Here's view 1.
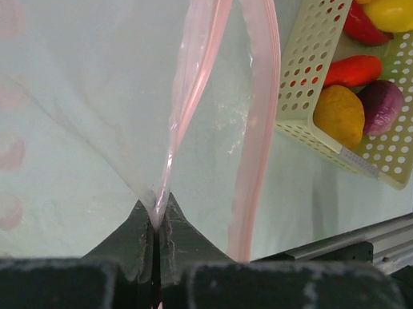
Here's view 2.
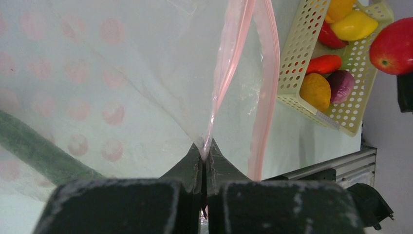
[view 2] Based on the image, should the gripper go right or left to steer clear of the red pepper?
left
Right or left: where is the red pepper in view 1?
right
